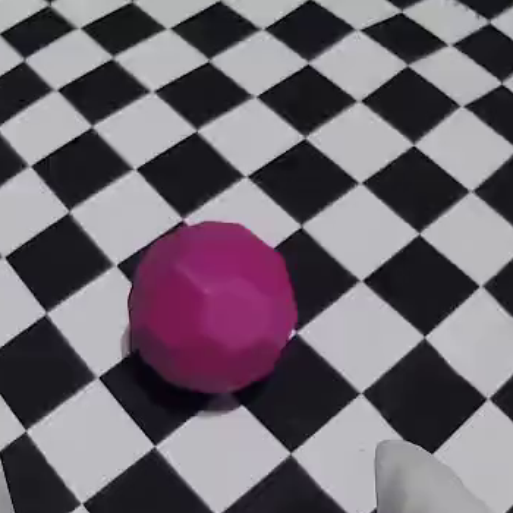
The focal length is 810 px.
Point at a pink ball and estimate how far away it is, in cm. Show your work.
Location: (213, 305)
Opposite edges: (213, 223), (213, 393)
Size in the image = 393 − 223 = 170 px
Physical size ≈ 3.3 cm
Depth = focal length × physical size ÷ size in the image = 810 × 3.3 ÷ 170 = 15.7 cm
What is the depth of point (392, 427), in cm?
16.8
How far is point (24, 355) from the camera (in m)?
0.170
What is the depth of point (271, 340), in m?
0.151
